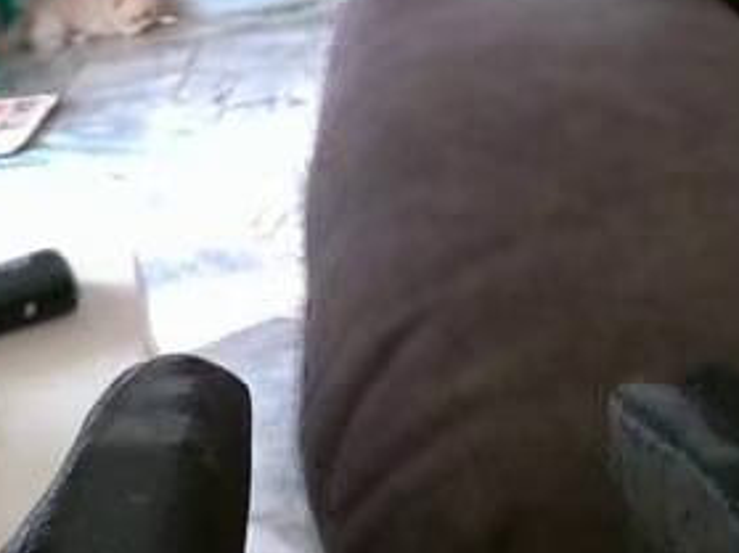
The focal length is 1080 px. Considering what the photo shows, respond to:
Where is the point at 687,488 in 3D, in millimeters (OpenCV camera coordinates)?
(24, 16, 79)

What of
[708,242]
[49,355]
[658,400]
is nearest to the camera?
[658,400]

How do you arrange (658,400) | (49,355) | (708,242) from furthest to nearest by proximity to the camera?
1. (49,355)
2. (708,242)
3. (658,400)

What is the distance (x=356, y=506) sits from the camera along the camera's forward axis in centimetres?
24.2

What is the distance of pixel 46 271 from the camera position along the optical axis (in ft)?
2.505

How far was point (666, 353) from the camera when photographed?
0.755 ft

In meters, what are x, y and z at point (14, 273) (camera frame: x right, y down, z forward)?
(-0.252, -0.002, 0.759)

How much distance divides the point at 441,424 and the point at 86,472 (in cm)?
16.8

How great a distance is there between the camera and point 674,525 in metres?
0.082

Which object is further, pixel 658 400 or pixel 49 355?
pixel 49 355

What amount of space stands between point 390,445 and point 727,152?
0.423 ft

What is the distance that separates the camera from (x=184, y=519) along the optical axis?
0.069 metres

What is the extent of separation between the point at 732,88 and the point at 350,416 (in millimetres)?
174

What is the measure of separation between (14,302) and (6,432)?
0.137m

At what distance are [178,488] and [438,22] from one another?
0.423 metres

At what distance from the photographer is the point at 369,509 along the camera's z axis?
239 mm

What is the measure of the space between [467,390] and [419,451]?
0.057 feet

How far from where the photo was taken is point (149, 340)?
72.7 cm

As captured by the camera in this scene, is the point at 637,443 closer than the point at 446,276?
Yes

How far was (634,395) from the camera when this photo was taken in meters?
0.097

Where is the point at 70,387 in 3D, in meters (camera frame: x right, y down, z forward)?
(-0.189, 0.071, 0.672)

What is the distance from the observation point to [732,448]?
0.078 metres
